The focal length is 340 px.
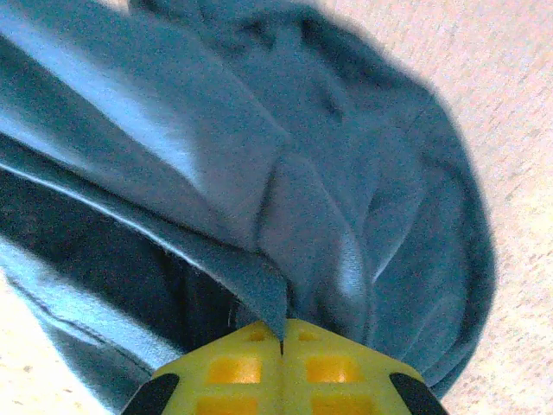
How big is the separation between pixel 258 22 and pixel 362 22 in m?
0.085

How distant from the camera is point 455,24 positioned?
0.279 m

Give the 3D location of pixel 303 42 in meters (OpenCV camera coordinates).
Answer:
(0.020, -0.127, 0.254)

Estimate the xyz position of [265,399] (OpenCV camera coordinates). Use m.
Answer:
(-0.002, 0.032, 0.056)

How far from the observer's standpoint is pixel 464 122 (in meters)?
0.269

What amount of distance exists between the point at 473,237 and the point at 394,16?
7.33 inches

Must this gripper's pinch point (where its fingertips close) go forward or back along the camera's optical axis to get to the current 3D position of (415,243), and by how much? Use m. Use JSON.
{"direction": "forward", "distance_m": 0.148}

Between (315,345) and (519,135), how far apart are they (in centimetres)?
29.1

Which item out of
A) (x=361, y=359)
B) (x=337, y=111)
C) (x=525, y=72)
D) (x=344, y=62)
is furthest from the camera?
(x=525, y=72)

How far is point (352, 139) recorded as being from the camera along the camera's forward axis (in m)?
0.232

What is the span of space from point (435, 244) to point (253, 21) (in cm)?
20.9

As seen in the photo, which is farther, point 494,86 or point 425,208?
point 494,86

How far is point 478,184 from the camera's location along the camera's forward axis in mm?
261

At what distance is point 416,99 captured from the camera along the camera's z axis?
26.1 centimetres

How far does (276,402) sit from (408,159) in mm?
222

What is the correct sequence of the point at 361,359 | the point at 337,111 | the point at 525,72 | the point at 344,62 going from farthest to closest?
the point at 525,72 > the point at 344,62 > the point at 337,111 > the point at 361,359

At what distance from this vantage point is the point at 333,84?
0.243 metres

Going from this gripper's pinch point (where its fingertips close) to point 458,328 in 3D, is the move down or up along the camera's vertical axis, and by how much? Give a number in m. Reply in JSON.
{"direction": "down", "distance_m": 0.050}

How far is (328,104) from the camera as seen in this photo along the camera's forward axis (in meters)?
0.238

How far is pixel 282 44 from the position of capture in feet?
0.800

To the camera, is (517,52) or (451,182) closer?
(451,182)

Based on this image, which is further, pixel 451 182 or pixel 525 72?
pixel 525 72

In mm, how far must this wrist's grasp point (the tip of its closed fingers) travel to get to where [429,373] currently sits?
189

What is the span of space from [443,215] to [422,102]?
3.52 inches

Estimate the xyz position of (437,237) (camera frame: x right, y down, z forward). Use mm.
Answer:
(117, 19, 246)

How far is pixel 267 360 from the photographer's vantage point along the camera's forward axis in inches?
2.69

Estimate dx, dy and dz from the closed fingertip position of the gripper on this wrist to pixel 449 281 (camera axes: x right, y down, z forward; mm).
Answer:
(121, 15, 146)
